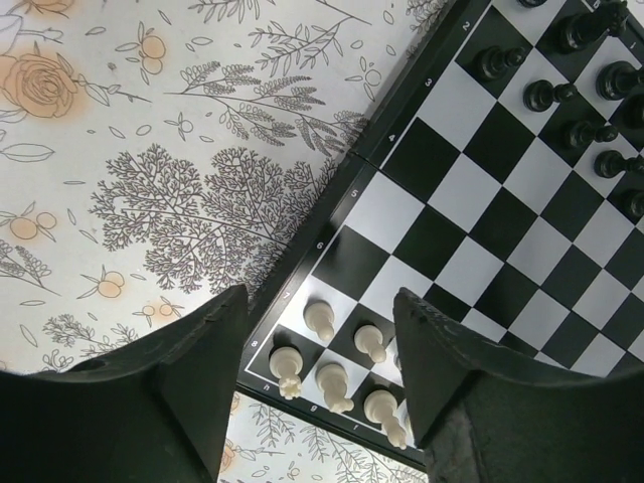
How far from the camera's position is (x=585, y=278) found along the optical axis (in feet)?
0.79

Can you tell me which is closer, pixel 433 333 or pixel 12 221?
pixel 433 333

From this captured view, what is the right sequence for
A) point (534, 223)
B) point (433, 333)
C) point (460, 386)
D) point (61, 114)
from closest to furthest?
point (460, 386) < point (433, 333) < point (61, 114) < point (534, 223)

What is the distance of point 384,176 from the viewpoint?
19.9cm

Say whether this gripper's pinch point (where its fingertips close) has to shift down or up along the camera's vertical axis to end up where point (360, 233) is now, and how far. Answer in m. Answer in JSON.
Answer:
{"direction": "up", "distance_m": 0.025}

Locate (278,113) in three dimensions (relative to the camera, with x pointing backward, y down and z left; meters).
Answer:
(-0.197, -0.066, 0.023)

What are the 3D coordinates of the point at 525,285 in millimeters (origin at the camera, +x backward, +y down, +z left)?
(-234, 24, -121)

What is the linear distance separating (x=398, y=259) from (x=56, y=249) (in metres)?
0.17

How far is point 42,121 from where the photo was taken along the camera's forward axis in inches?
6.99

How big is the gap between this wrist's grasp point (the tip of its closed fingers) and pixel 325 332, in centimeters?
4.7

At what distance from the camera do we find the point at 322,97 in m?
0.20

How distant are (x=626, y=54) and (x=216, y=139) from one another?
22.1 cm

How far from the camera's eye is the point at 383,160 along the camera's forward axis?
197 millimetres

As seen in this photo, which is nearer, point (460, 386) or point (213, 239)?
point (460, 386)

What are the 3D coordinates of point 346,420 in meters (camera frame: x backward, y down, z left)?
(-0.233, 0.104, -0.014)

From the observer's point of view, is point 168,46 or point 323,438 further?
point 323,438

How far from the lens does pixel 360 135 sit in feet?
0.68

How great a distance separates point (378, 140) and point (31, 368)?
21.7 centimetres

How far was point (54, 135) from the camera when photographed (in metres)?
0.18

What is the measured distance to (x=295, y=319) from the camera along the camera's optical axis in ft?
0.69

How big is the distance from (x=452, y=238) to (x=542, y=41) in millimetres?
110

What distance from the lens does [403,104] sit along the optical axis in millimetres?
192

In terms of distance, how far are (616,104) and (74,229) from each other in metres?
0.29

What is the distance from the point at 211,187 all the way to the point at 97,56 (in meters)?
0.08

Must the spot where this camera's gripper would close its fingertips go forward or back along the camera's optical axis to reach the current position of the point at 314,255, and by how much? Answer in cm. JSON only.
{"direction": "forward", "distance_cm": 5.3}

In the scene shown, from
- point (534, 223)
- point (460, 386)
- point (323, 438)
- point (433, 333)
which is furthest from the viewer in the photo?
point (323, 438)

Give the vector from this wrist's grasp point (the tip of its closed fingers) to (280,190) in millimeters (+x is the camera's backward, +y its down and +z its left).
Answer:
(-58, -48, 21)
